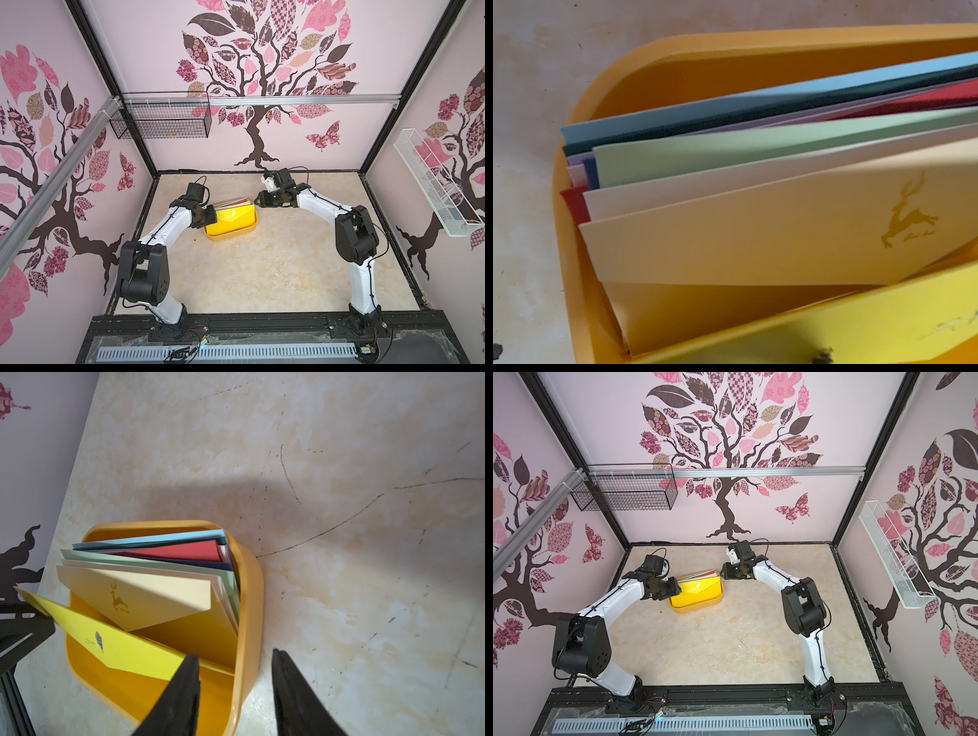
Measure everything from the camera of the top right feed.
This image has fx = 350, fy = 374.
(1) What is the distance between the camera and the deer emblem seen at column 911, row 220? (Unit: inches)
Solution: 5.0 inches
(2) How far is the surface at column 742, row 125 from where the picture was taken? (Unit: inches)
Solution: 4.4 inches
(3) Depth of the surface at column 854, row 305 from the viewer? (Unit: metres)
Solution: 0.089 metres
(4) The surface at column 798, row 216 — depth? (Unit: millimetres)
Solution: 109 millimetres
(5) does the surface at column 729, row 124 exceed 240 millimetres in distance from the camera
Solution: No
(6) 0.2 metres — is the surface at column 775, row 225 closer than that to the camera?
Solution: Yes
